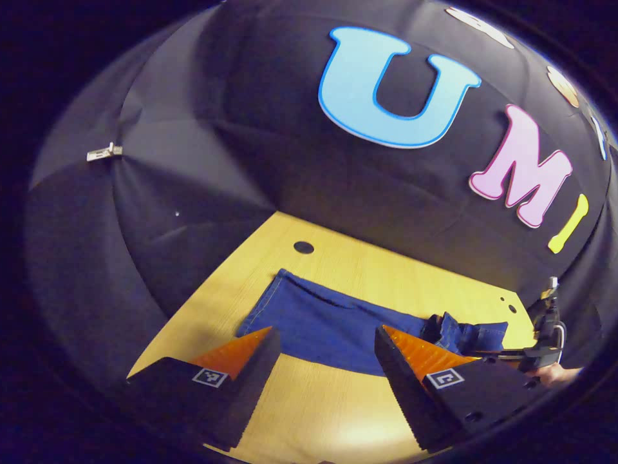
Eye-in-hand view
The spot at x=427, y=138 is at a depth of 34.3 cm.
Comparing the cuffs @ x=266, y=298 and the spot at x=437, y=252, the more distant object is the spot at x=437, y=252.
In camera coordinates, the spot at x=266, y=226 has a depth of 59.5 cm.
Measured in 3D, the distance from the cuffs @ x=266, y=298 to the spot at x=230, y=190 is 39.9 cm.
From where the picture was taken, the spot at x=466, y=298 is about 51.3 cm away.
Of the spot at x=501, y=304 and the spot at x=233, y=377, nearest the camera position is the spot at x=233, y=377.
